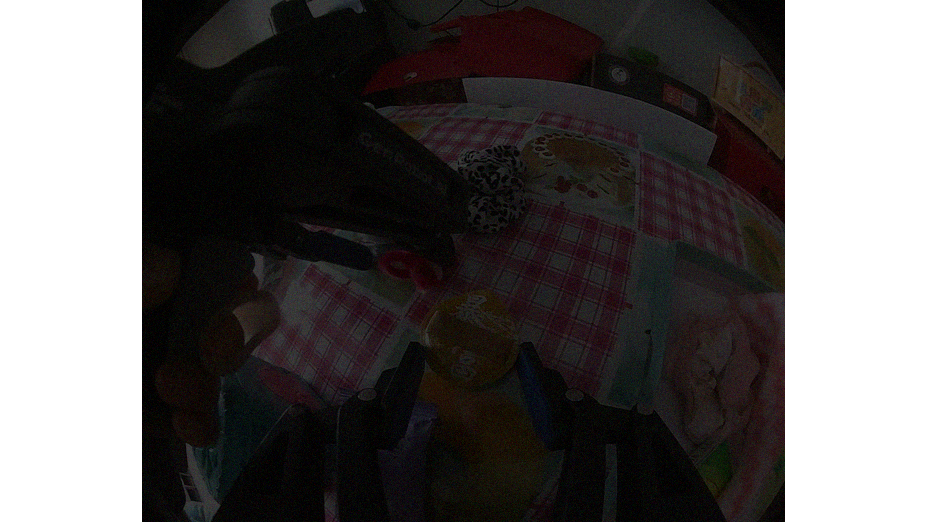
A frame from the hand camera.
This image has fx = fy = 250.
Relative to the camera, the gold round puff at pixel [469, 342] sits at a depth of 118 mm.
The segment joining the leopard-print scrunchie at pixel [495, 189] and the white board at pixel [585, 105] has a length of 253 mm.
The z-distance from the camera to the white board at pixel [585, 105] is 246 mm.
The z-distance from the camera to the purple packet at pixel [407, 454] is 94 mm.
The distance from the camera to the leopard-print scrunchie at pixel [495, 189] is 149 mm.
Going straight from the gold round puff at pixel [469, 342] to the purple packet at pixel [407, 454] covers 65 mm.
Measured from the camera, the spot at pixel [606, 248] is 146 mm away.
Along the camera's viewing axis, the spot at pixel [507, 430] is 107 mm out.
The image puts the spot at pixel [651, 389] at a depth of 77 mm.
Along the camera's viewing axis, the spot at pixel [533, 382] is 86 mm out.
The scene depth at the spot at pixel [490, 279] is 152 mm.
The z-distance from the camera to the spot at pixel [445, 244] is 126 mm.
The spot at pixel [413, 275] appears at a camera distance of 143 mm.
